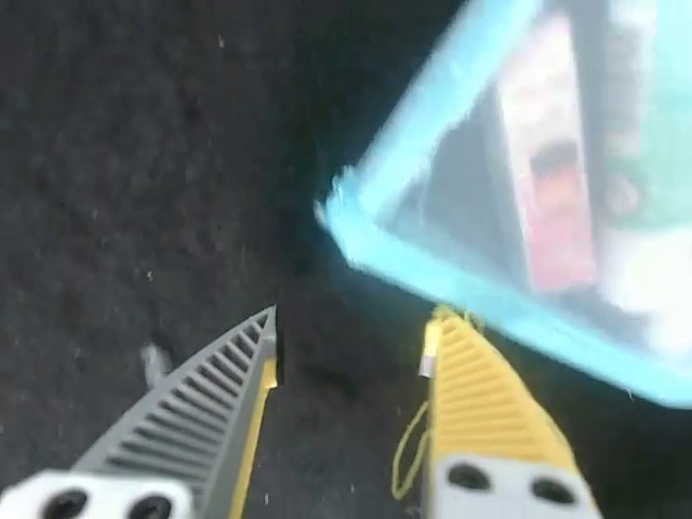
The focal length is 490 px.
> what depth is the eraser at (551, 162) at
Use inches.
5
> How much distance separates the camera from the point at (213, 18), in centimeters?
11
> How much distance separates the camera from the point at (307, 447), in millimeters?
161
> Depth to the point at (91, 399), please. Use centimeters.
15
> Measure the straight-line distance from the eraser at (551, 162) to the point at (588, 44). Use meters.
0.03
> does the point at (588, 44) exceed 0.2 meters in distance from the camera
nope
